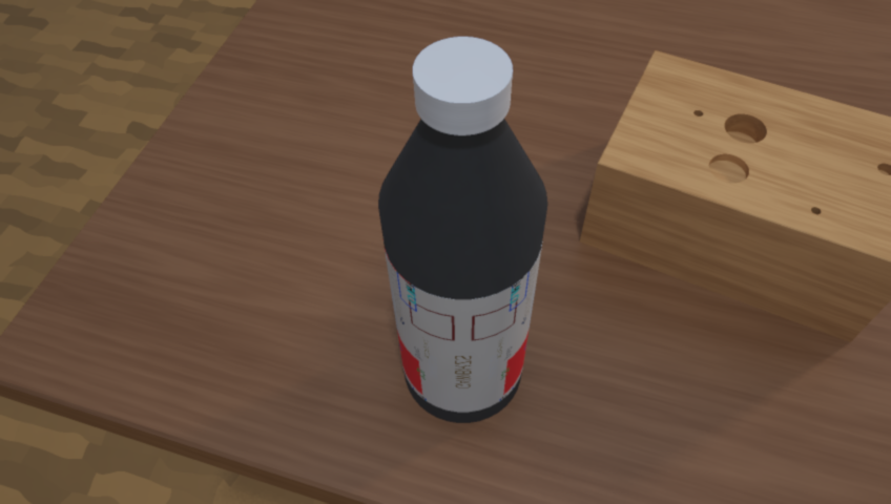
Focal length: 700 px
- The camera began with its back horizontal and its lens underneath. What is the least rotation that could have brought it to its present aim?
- 35 deg
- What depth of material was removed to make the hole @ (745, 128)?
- 0.5 in
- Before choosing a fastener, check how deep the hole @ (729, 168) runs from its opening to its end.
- 0.2 in
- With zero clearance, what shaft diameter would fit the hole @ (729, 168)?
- 0.8 in
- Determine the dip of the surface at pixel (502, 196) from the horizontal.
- 65 deg
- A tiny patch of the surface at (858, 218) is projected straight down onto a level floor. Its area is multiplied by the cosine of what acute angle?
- 0 deg
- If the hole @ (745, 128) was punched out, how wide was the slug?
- 0.9 in
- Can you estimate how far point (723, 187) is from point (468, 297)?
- 6.7 in
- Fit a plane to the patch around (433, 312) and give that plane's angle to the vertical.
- 0 deg
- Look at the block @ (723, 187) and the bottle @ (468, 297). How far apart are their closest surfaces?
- 3.0 in
